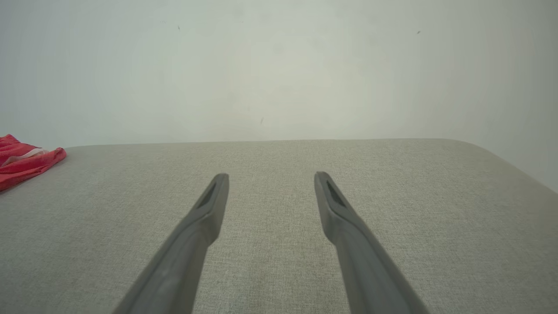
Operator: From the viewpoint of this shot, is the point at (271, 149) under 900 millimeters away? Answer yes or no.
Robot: yes
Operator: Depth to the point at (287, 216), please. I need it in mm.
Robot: 252 millimeters
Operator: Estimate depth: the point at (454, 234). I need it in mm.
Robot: 220 millimeters
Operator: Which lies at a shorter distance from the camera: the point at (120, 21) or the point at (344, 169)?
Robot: the point at (344, 169)
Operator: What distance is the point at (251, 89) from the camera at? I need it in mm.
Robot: 584 millimeters
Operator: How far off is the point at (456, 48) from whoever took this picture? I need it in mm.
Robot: 485 millimeters
